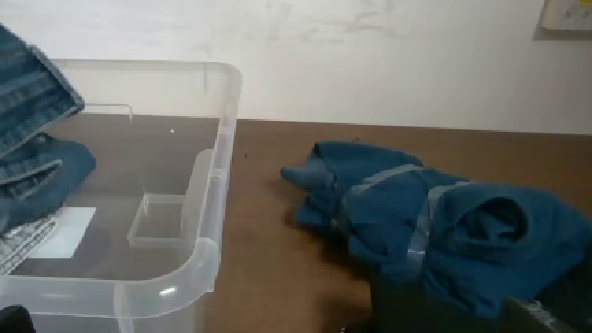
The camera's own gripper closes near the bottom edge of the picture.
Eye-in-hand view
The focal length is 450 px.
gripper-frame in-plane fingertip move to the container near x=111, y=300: 5 centimetres to the left; 3 centimetres down
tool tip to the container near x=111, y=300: 7 centimetres
